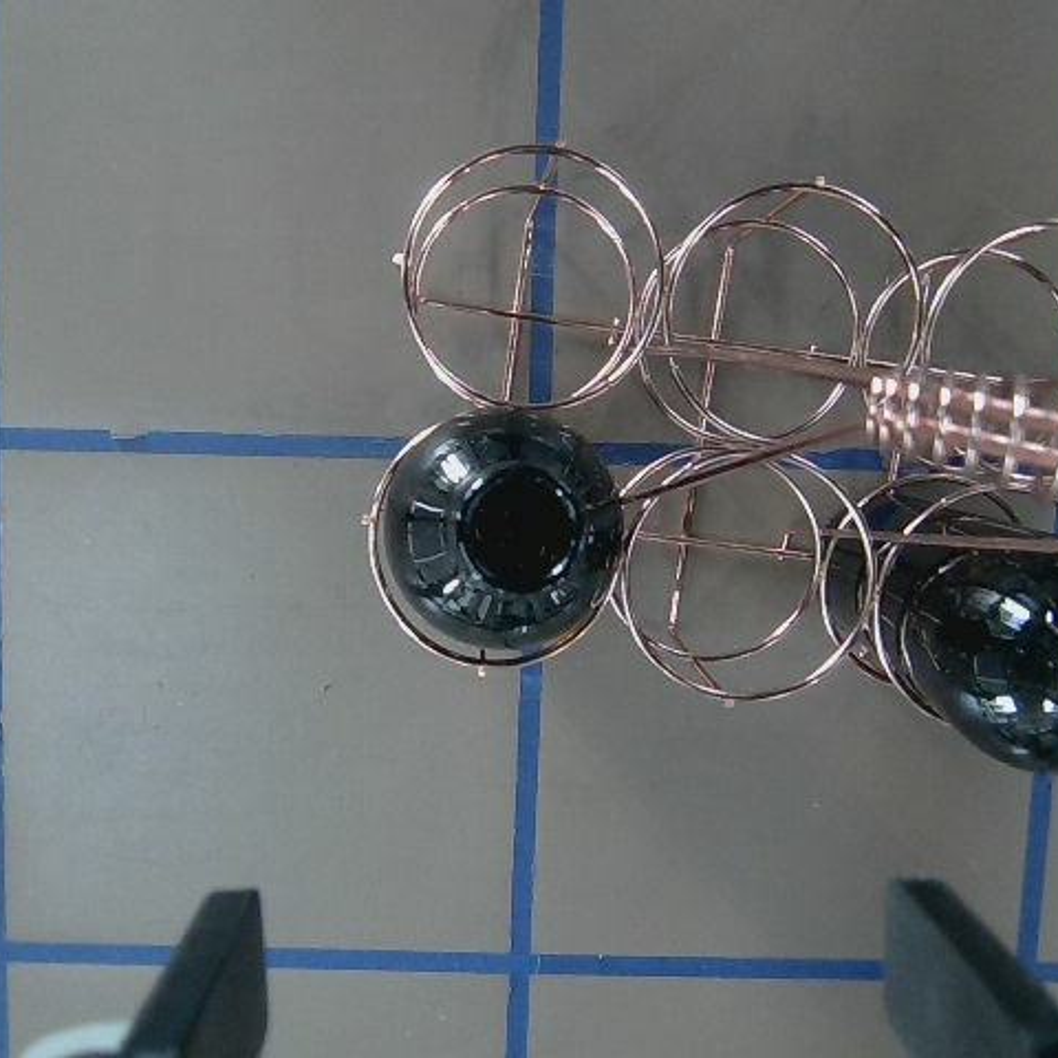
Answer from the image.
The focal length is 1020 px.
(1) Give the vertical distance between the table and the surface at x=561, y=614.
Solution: 17cm
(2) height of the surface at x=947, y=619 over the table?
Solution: 14cm
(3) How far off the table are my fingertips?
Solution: 30cm
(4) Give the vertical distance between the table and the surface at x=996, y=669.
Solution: 17cm
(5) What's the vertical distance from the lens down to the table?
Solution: 45cm
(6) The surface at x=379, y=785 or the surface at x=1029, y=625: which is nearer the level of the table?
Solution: the surface at x=379, y=785
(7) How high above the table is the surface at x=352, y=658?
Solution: 0cm
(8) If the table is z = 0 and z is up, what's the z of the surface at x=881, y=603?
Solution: 10cm
